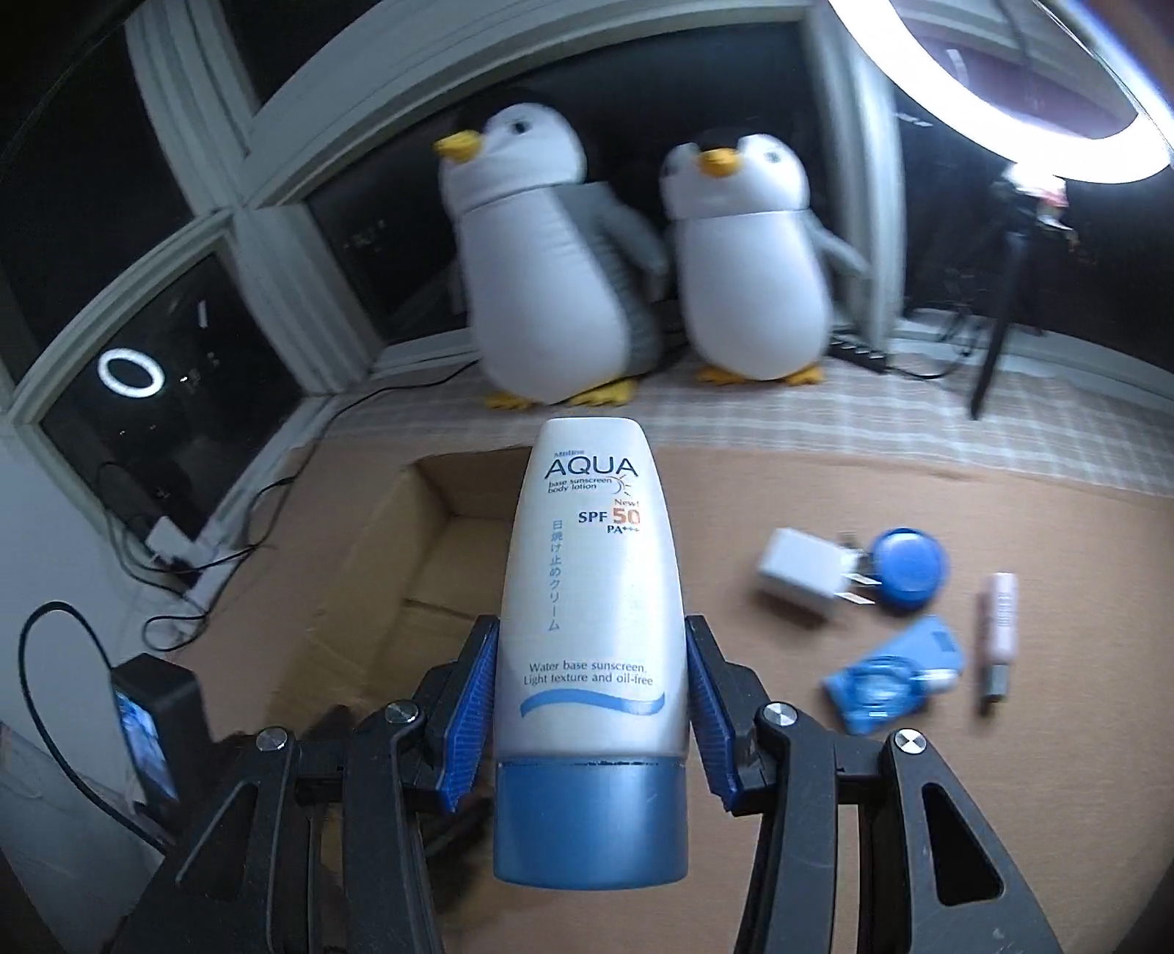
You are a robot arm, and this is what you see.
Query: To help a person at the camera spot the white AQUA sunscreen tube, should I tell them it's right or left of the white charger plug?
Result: left
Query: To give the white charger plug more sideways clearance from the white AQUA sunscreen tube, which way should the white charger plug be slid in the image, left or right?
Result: right
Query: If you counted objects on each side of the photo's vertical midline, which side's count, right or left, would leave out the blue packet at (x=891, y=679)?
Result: left
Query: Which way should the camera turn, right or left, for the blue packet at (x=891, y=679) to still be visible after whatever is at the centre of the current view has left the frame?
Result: right
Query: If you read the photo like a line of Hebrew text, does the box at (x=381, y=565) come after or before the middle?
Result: after
